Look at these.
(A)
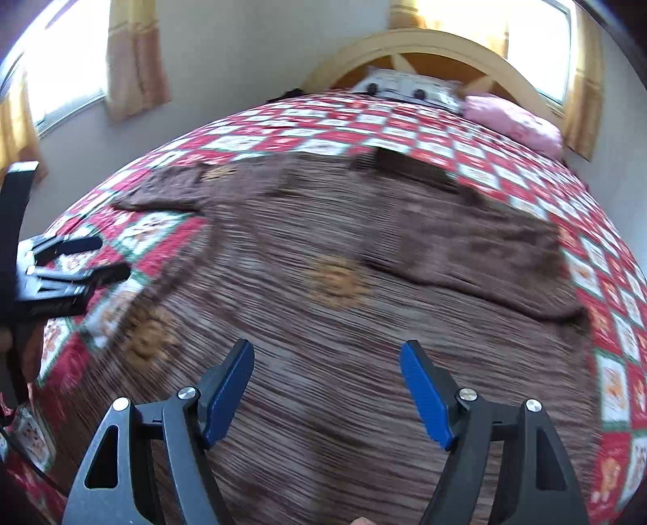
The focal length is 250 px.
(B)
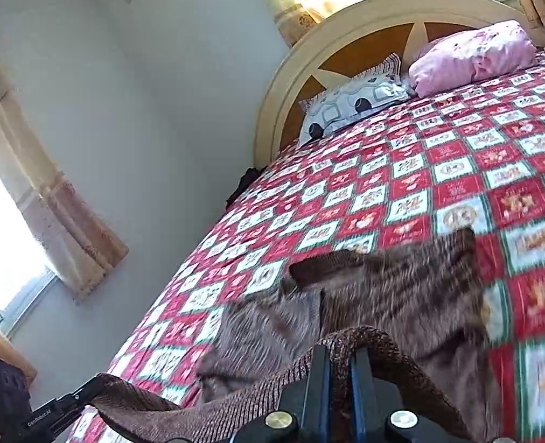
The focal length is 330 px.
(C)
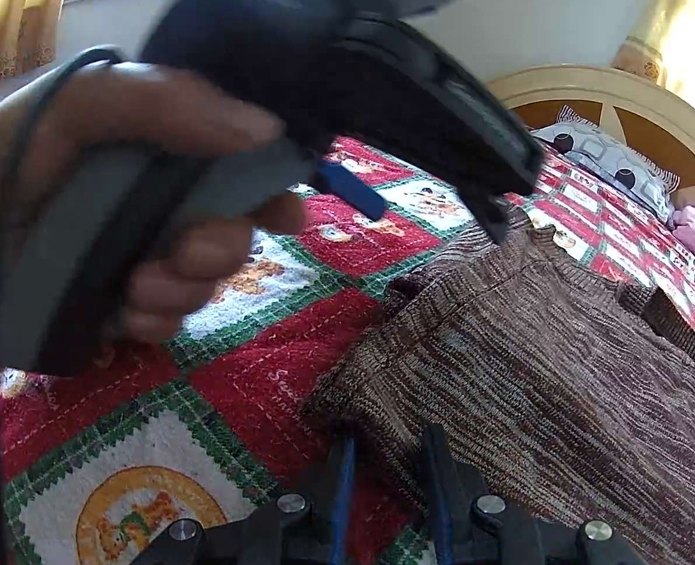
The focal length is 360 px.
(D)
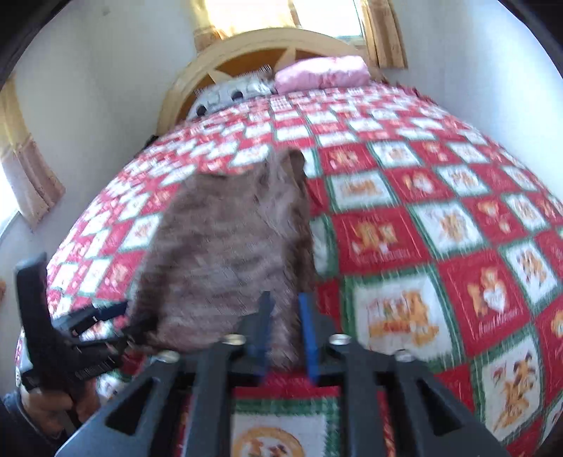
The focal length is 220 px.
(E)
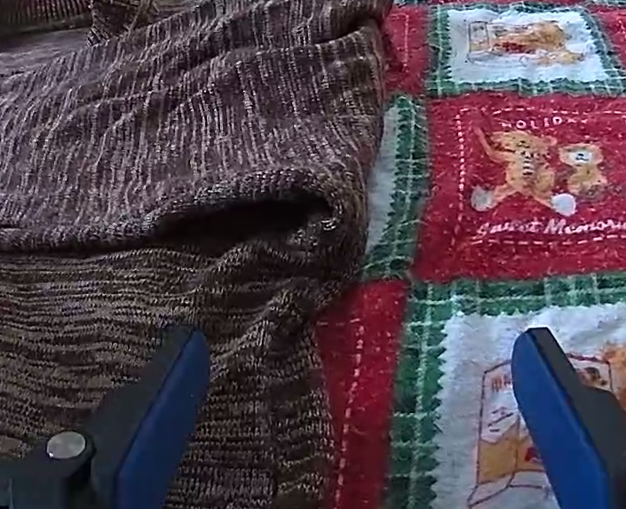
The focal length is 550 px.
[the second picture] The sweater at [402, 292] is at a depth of 35.8 cm.
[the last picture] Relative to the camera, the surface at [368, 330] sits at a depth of 13.4 cm.
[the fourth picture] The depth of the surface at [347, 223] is 23.2 cm.
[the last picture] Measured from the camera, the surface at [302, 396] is 11.7 cm away.
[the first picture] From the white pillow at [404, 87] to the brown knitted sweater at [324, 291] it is 138.6 cm.
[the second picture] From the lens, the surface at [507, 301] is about 25.7 cm away.
